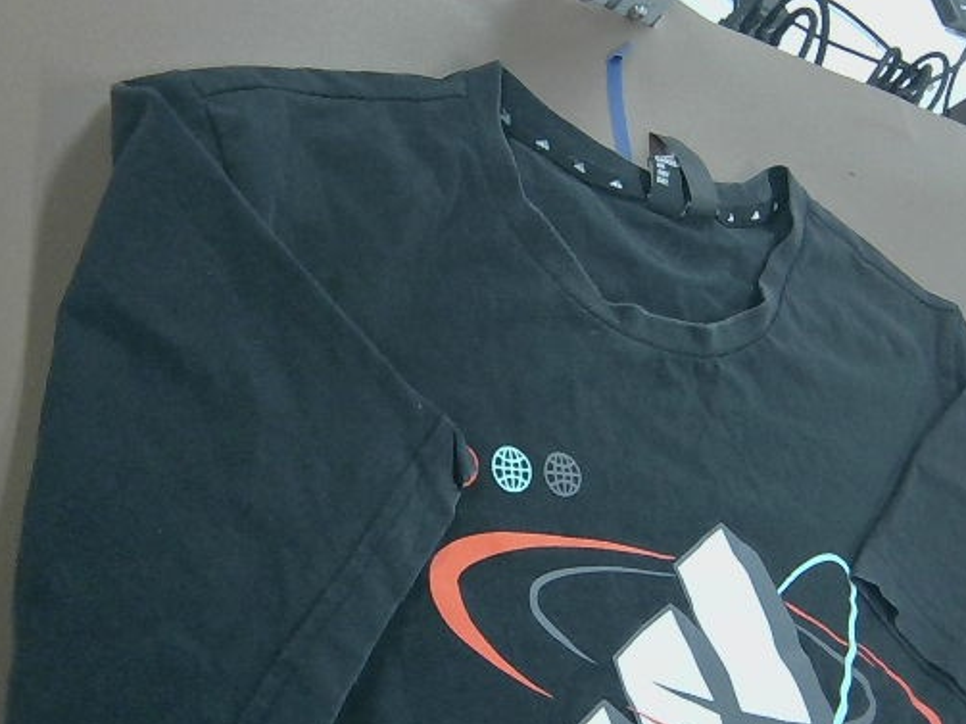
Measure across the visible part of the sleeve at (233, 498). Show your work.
Physical size ≈ 12.8 cm
Opposite edges: (34, 465), (439, 534)
Apparent size = √((439 - 34)² + (534 - 465)²) = 411 px
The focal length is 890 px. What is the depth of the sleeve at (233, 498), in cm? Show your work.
Depth = focal length · physical size / apparent size = 890 · 12.8 / 411 = 27.7 cm
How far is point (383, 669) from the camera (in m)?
0.28
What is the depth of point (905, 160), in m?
0.57
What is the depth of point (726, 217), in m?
0.45
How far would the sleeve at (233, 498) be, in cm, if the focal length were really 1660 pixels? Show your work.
Depth = focal length · physical size / apparent size = 1660 · 12.8 / 411 = 51.7 cm
